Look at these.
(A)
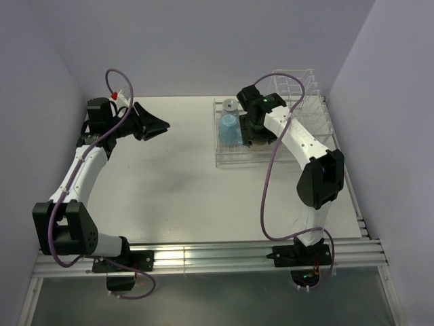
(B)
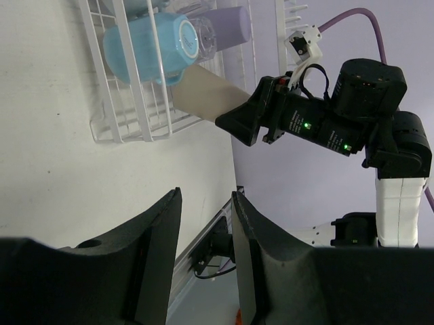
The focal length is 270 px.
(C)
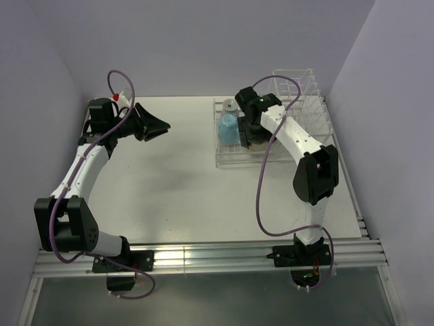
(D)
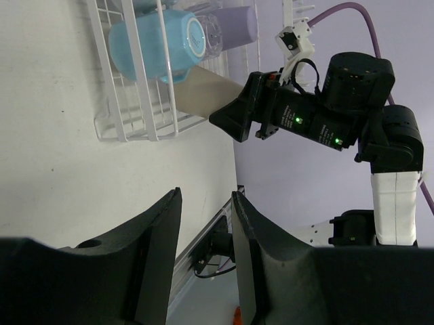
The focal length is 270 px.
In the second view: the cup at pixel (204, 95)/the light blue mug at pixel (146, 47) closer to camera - The light blue mug.
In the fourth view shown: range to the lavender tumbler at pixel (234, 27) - 461 millimeters.
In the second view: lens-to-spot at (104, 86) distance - 355 millimeters.
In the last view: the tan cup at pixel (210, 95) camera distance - 437 millimeters.
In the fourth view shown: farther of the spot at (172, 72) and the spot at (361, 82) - The spot at (172, 72).
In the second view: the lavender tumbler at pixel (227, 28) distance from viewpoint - 468 millimeters.
